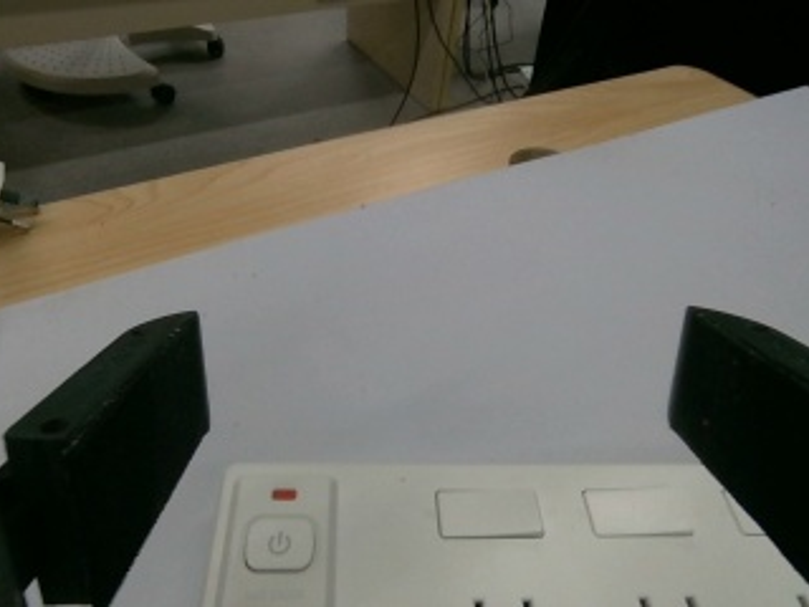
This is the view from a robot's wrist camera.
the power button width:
1.8 centimetres
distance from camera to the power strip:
15.0 centimetres
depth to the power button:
14.5 centimetres
